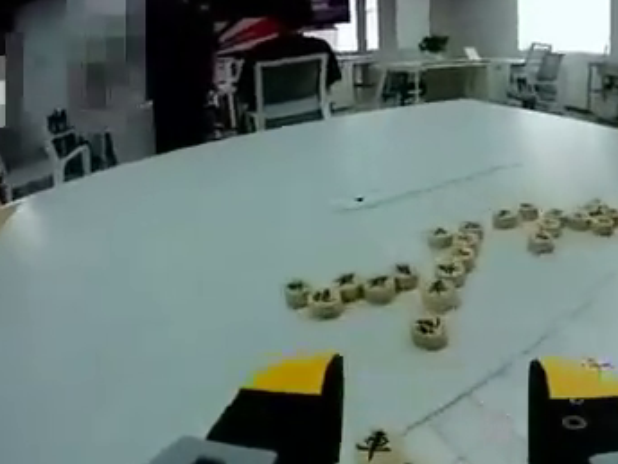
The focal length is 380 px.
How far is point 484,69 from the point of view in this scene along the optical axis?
149.18 inches

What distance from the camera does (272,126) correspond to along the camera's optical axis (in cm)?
234.8

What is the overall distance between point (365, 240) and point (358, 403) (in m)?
0.207

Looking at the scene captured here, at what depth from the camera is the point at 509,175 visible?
48.9 cm

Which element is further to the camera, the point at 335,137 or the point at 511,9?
the point at 511,9

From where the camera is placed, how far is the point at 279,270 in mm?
364

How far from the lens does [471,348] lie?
9.10 inches

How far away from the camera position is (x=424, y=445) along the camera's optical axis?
17.6cm

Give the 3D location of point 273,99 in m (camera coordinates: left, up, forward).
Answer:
(0.245, 0.798, 2.253)

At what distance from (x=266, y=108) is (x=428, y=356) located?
2234 millimetres

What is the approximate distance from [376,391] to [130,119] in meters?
3.287

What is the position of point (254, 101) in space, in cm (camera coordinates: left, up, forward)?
(37.3, 78.7, 226.4)

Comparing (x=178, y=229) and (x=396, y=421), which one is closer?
(x=396, y=421)

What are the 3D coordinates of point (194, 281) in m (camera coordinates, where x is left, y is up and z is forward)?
(0.117, -0.050, 0.368)

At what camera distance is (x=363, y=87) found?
4.956m

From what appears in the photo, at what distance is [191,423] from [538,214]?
1.293 feet

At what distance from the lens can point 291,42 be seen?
206.5 cm

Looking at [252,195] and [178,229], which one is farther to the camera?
[252,195]

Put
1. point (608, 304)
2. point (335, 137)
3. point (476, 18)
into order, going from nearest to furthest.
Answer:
point (608, 304) < point (335, 137) < point (476, 18)

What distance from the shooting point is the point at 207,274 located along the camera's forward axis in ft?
1.234

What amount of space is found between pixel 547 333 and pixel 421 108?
0.932 m

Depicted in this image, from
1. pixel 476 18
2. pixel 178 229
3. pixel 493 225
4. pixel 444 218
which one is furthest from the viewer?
pixel 476 18

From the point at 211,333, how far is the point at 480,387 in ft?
0.668
